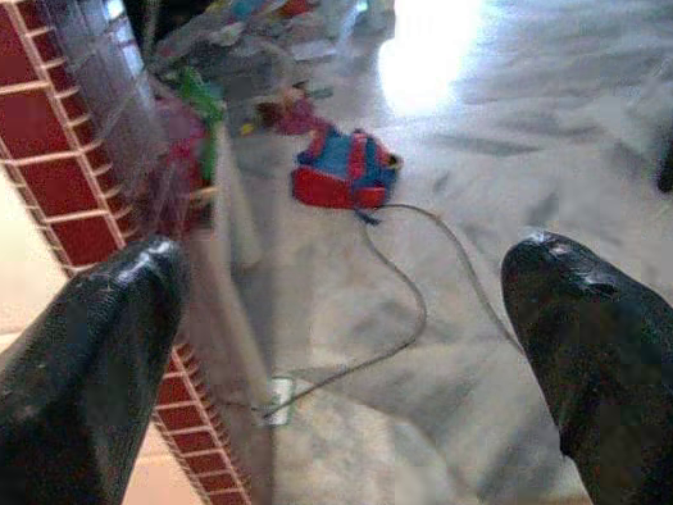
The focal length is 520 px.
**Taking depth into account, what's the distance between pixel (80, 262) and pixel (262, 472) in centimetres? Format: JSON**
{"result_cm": 51.3}

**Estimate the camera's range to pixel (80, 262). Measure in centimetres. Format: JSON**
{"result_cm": 39.0}

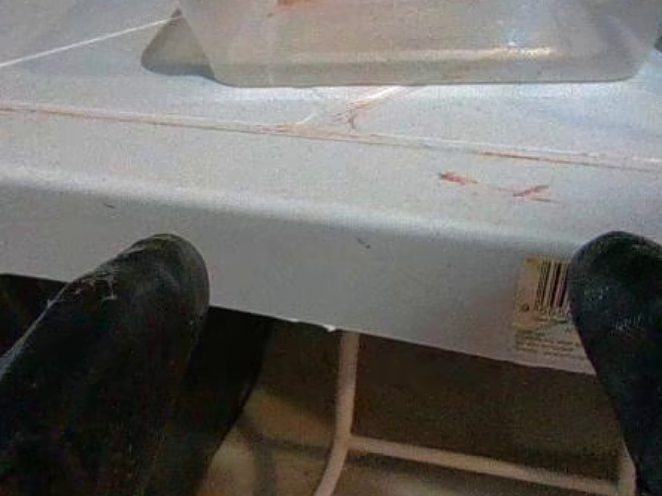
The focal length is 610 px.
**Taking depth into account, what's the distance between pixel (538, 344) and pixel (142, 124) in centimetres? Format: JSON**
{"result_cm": 13.5}

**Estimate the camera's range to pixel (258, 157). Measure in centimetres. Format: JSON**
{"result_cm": 17.3}

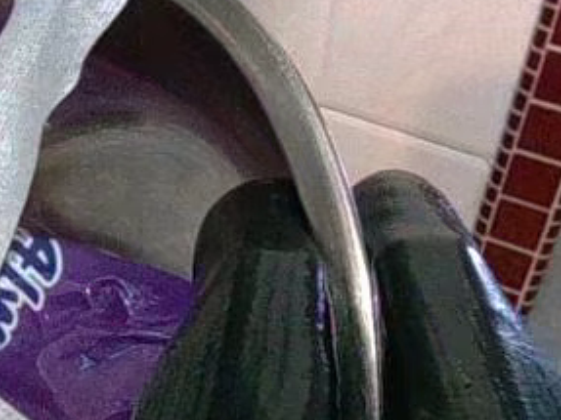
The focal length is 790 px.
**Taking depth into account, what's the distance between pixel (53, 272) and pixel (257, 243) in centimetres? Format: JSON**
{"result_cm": 4.2}

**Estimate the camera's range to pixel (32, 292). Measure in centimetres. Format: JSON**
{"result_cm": 10.9}

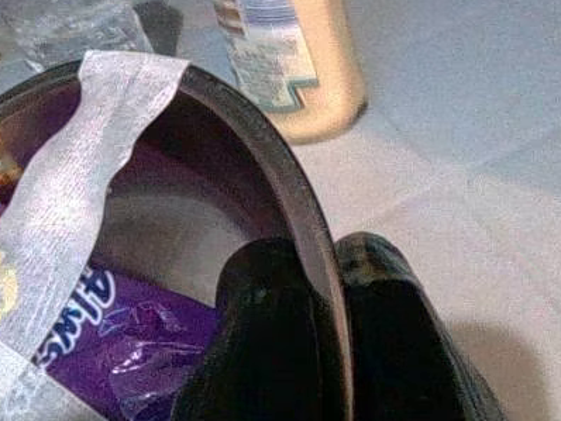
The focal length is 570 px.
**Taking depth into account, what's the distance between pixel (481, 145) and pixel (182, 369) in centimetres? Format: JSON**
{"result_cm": 15.6}

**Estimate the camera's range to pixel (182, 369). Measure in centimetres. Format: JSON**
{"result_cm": 10.5}

